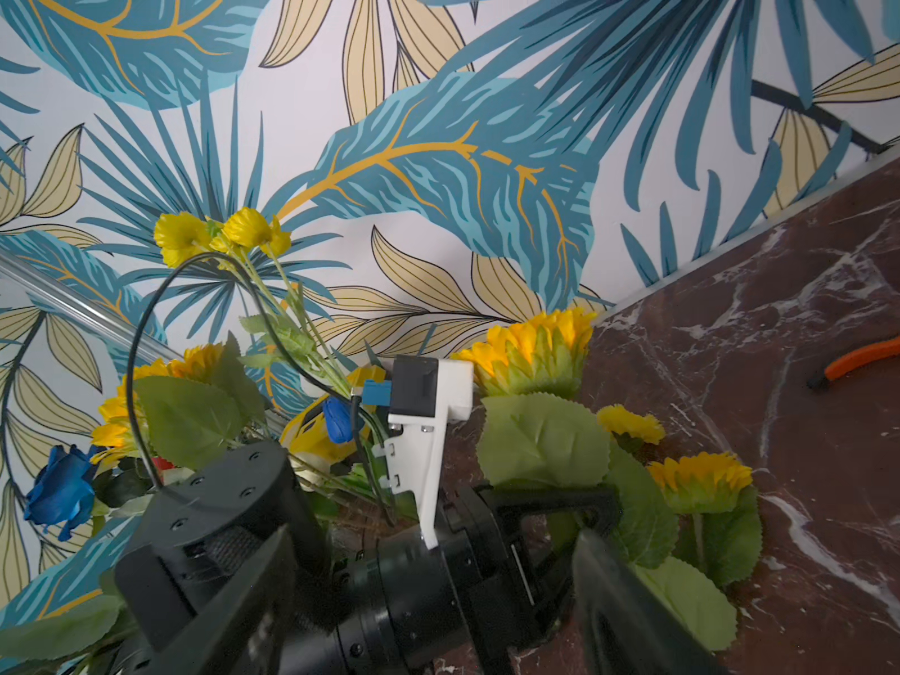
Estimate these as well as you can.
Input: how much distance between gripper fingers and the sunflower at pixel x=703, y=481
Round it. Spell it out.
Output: Thirty-four centimetres.
